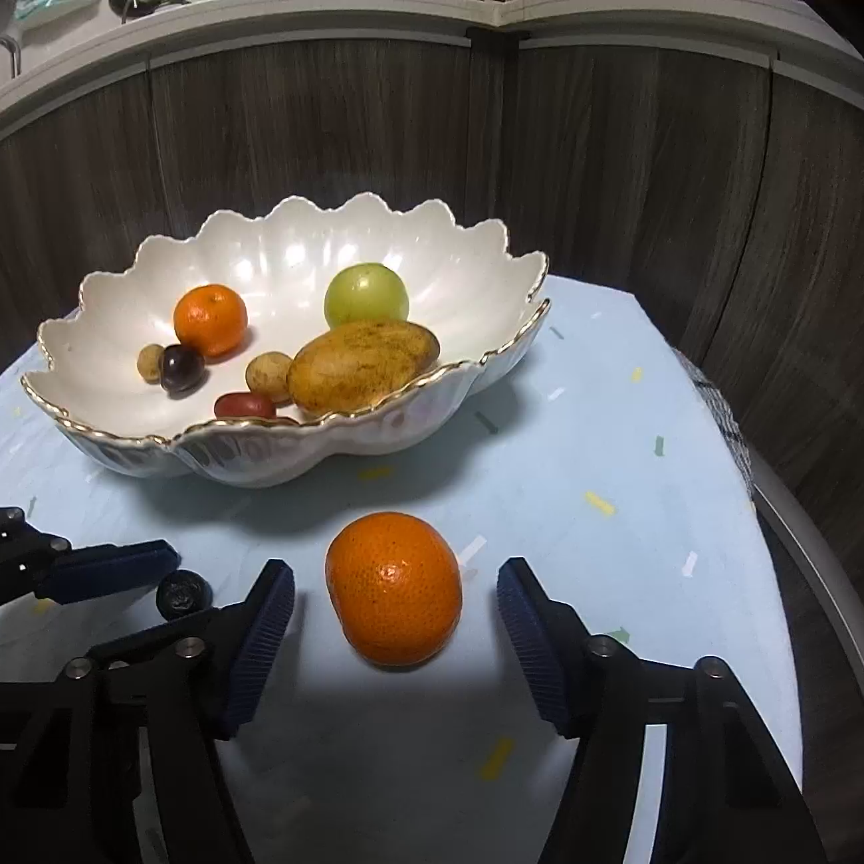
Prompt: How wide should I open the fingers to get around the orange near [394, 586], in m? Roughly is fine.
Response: About 0.04m

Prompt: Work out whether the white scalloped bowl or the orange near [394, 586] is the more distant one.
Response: The white scalloped bowl

